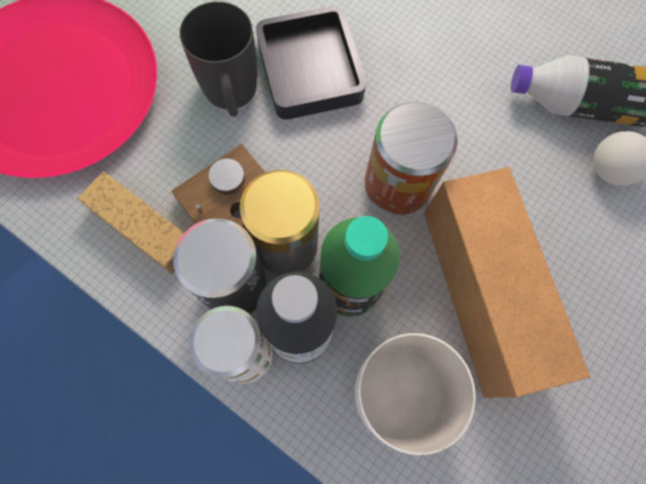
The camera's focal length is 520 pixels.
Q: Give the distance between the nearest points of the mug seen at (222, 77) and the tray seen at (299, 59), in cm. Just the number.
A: 0.9
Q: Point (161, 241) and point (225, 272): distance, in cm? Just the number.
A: 13.2
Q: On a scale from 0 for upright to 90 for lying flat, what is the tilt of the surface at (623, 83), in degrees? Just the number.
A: 72
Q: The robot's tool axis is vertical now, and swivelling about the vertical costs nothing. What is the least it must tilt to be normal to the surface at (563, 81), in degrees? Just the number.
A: 40
